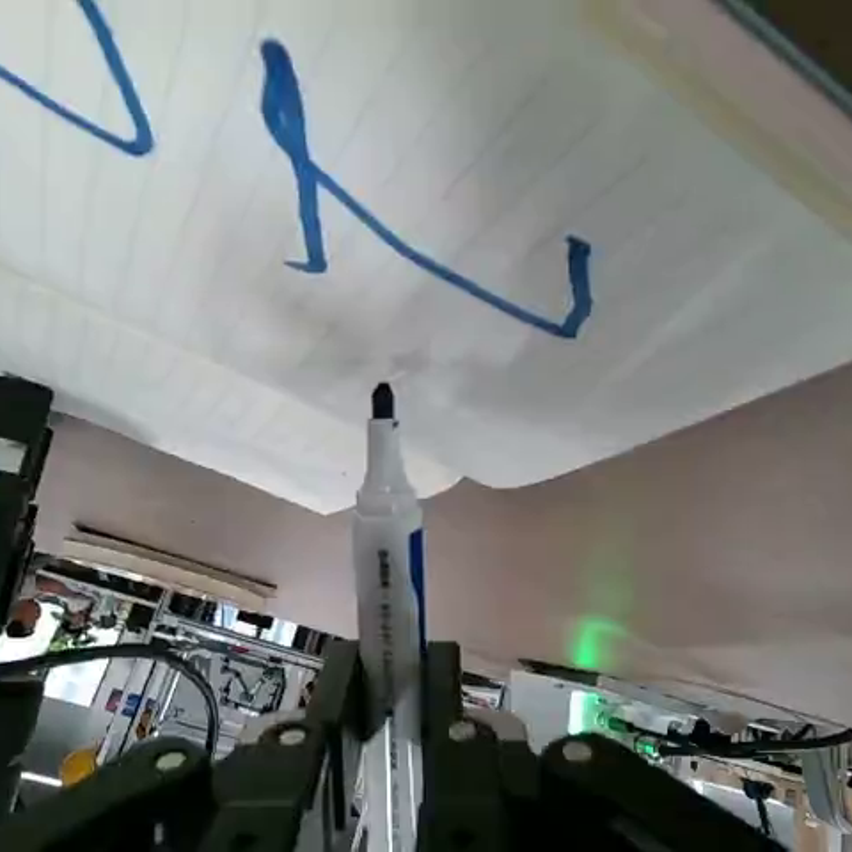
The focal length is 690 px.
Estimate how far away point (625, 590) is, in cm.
34.0
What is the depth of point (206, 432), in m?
0.250
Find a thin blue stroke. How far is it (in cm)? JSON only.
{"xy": [283, 107], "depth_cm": 9.5}
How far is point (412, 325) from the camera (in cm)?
13.9
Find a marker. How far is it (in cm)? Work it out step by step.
Pixel: (389, 519)
Opposite edges: (359, 618), (423, 616)
Size in the image = √((423 − 359)² + (618 − 616)²) = 64 px
Physical size ≈ 1.3 cm
Distance from the camera = focal length × physical size ÷ size in the image = 690 × 1.3 ÷ 64 = 14.0 cm
